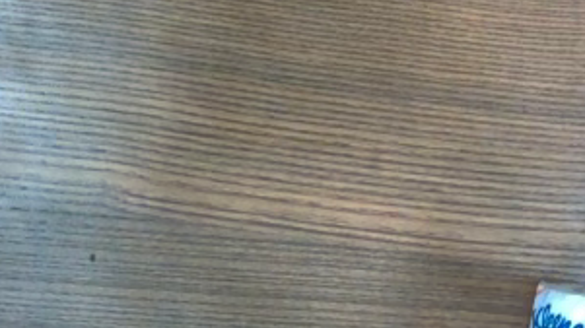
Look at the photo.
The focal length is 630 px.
Q1. How far does the surface at (348, 88) lie from the point of view of this shot?
1. 77 cm
2. 22 cm
3. 41 cm
A1. 2. 22 cm

Q2. How far is the surface at (500, 204) from where the picture was taken?
1. 72 cm
2. 22 cm
3. 39 cm
4. 12 cm
A2. 2. 22 cm

Q3. From this vantage point, how far off is the surface at (570, 193)?
1. 38 cm
2. 65 cm
3. 22 cm
4. 113 cm
A3. 3. 22 cm

Q4. Find the depth of the surface at (550, 171).
1. 34 cm
2. 22 cm
3. 54 cm
4. 14 cm
A4. 2. 22 cm

Q5. Tell me how far it is between the surface at (290, 313) and the surface at (348, 88).
1. 17 cm
2. 11 cm
3. 25 cm
4. 8 cm
A5. 4. 8 cm

